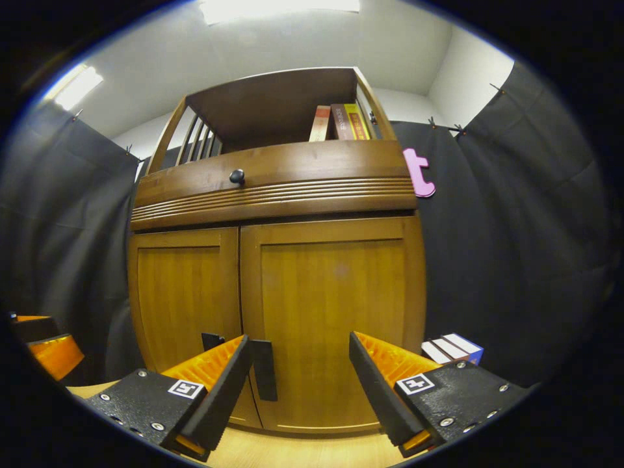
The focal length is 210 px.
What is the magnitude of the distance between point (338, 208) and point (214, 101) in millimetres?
688

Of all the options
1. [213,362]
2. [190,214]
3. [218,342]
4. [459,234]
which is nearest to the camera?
[213,362]

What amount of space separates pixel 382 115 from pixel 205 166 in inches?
15.84

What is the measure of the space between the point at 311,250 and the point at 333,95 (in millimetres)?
660

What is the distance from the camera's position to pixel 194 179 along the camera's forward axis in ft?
1.154

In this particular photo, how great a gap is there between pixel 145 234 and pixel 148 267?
81 mm

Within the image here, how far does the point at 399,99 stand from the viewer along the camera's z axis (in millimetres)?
1370

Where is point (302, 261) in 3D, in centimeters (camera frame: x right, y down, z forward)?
(-1.4, 4.6, 30.6)

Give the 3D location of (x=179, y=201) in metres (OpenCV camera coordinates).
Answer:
(-0.258, -0.074, 0.343)

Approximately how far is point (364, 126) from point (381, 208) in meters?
0.377

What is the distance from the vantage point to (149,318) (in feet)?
0.999

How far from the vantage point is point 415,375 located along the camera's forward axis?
0.248 feet

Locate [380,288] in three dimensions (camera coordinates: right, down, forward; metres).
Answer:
(0.101, 0.090, 0.283)

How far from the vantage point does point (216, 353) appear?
10.7cm

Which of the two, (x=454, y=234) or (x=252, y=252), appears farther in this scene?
(x=454, y=234)

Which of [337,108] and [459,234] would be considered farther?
[459,234]

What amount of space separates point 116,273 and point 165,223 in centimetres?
95.6

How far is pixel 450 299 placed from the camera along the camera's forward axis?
0.718 meters

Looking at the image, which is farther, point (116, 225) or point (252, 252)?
point (116, 225)

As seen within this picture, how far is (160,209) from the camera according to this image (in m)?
0.341

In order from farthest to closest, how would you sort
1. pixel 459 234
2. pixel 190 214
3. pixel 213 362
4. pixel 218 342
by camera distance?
1. pixel 459 234
2. pixel 190 214
3. pixel 218 342
4. pixel 213 362

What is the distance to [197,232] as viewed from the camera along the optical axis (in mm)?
330

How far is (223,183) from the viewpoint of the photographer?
1.128 feet
